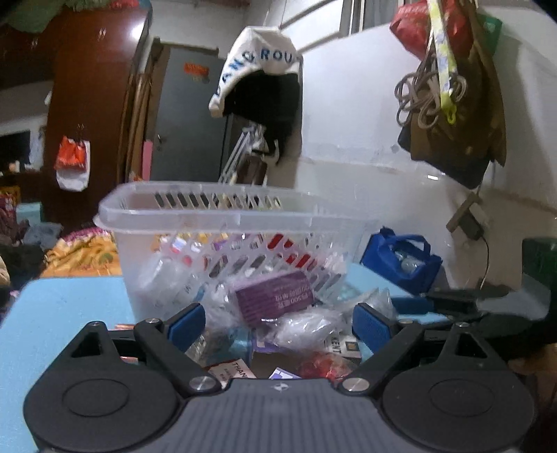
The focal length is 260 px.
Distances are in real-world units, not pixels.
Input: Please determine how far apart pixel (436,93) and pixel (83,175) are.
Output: Around 2.39 m, point to point.
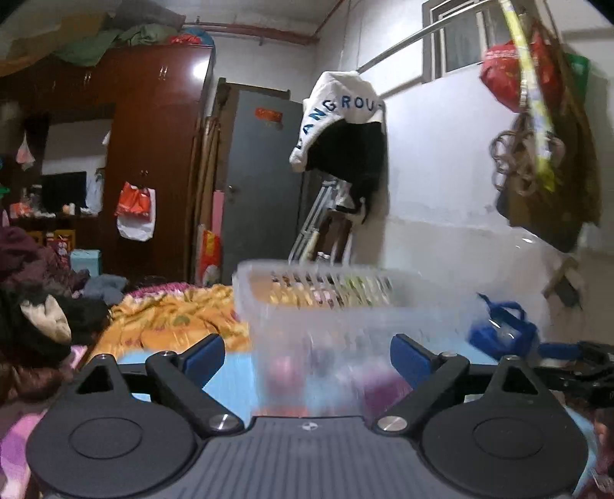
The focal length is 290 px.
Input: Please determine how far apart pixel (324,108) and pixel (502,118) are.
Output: Around 0.82 m, point to point.
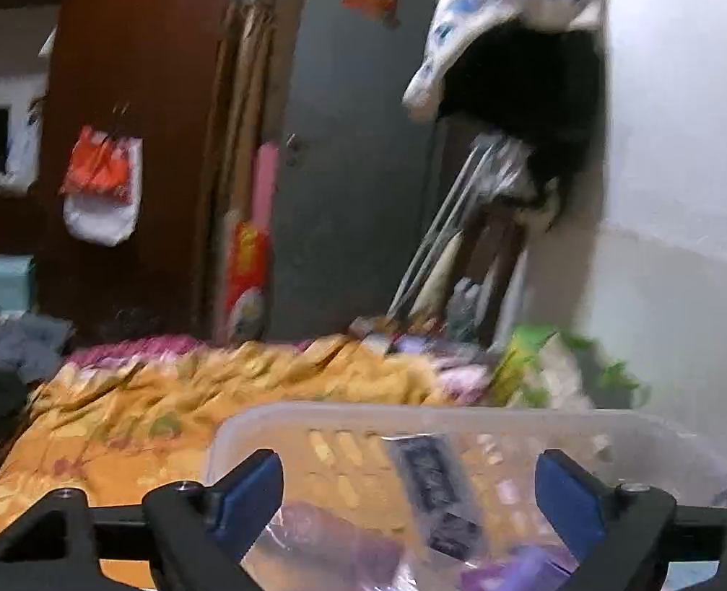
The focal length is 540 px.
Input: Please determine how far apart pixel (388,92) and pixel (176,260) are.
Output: Around 1.28 m, point to point.
